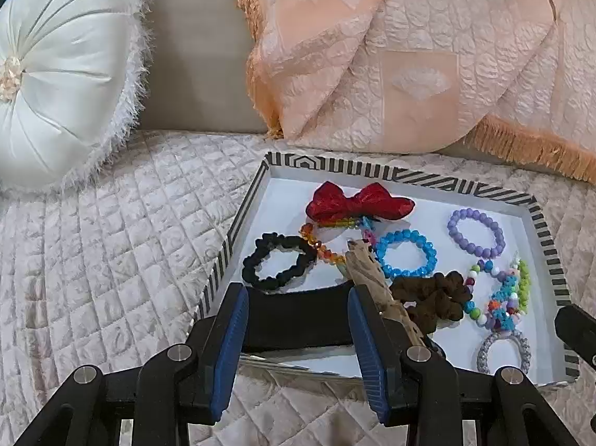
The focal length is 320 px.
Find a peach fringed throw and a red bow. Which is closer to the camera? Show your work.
Peach fringed throw: pixel (502, 23), depth ≈ 27.7 cm
Red bow: pixel (374, 202), depth ≈ 31.2 cm
Compare the depths: 27.7 < 31.2
Closer: peach fringed throw
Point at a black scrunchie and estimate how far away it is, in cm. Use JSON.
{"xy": [267, 242], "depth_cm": 30.4}
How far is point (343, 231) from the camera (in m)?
0.324
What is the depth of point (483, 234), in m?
0.316
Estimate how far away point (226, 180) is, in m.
0.388
